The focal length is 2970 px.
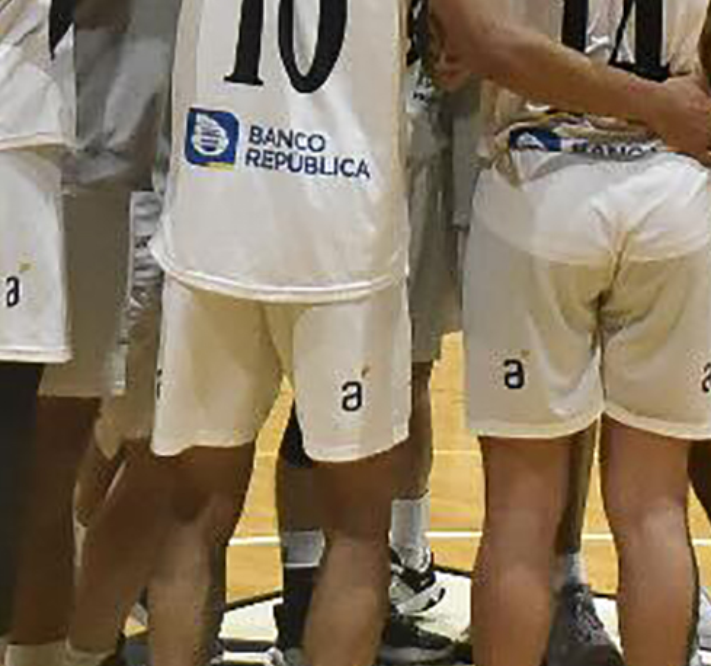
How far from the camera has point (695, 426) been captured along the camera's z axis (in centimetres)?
555

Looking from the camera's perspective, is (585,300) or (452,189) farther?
(452,189)

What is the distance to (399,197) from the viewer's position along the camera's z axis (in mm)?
5471

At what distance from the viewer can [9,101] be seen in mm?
5503

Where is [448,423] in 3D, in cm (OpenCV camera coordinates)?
(31, 30, 996)

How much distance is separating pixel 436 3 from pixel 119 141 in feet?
2.57

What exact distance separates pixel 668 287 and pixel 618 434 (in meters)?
0.30

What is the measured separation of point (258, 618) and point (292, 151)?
7.51 ft

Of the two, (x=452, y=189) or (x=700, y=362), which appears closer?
(x=700, y=362)

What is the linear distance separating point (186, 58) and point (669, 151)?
91 cm

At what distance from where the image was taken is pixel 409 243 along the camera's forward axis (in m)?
6.11

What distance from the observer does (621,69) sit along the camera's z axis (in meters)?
5.50

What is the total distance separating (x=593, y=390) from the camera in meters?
5.57

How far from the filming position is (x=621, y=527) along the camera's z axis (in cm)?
560

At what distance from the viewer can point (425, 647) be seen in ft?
23.1

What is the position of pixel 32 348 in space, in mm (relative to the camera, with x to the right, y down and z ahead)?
(-592, 27, 5476)

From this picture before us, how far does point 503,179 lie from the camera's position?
558 centimetres

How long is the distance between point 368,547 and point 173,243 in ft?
2.18

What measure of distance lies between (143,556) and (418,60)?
1.29m

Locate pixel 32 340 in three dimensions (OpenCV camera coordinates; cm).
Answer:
(-59, 1, 548)
